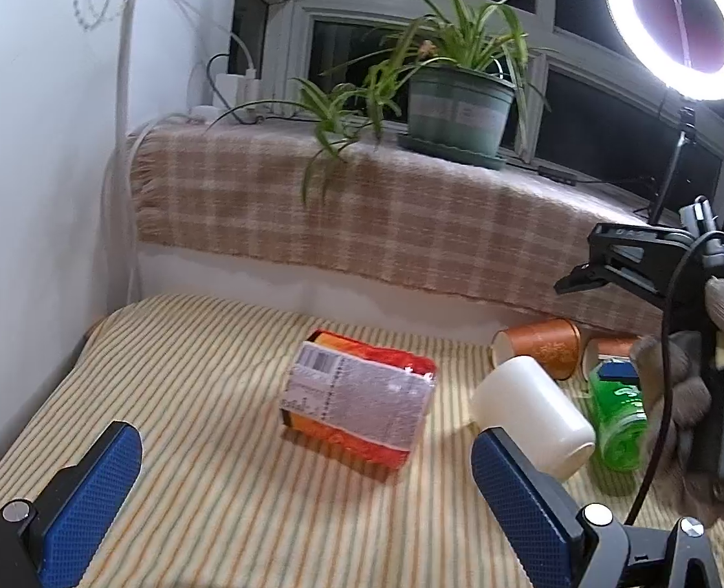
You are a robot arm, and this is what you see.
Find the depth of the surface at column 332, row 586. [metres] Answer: It's 0.187 m away.
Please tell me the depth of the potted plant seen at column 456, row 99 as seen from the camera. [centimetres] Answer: 43.5 cm.
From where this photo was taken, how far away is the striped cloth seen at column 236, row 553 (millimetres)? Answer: It's about 193 mm away.
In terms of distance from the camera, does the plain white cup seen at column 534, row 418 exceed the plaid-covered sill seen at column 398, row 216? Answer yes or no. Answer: no
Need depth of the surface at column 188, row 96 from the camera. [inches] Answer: I'd estimate 19.7 in.
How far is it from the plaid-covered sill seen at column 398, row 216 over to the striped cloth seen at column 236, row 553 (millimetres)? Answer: My estimate is 331 mm.
